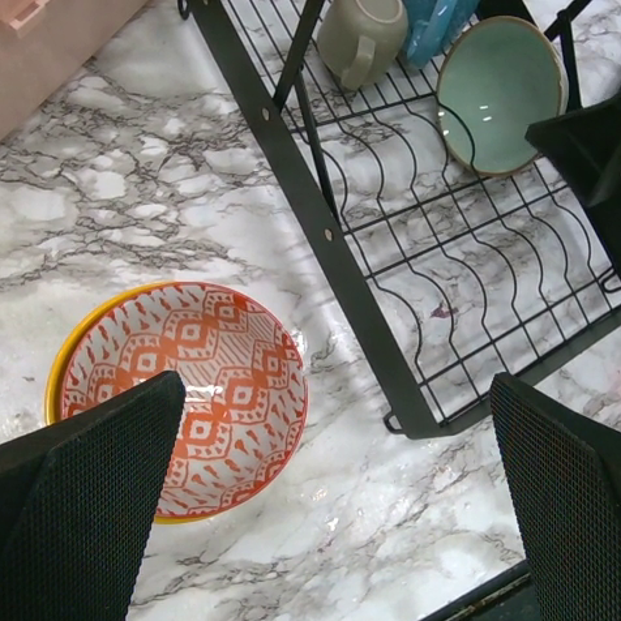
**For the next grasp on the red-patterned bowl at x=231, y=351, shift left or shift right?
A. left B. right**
A.

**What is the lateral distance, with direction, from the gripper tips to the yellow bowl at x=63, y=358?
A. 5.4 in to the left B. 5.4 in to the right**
A.

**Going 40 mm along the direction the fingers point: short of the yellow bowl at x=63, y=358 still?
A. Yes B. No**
A.

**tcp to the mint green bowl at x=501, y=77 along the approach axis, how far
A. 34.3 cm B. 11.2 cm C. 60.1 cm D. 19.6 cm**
A.

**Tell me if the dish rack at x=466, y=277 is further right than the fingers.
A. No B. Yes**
B.

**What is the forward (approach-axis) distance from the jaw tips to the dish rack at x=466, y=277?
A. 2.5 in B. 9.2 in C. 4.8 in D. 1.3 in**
B.

